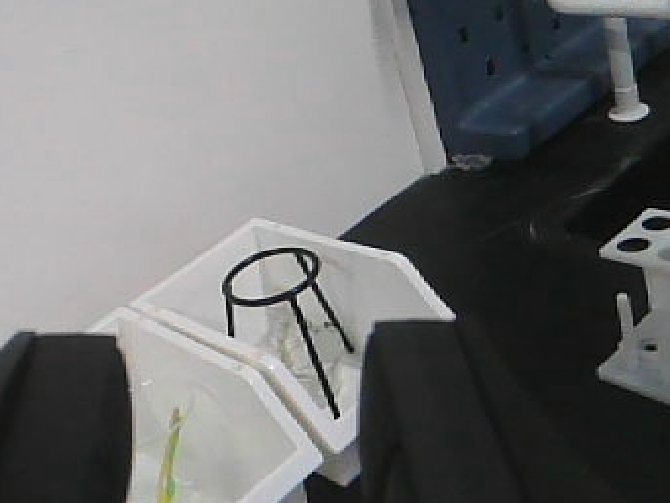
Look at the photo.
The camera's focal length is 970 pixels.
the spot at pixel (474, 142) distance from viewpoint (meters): 1.129
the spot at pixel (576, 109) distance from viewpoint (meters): 1.152
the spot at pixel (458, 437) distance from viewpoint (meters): 0.098
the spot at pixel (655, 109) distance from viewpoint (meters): 1.155
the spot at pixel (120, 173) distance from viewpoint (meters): 0.883
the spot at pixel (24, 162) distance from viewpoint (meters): 0.815
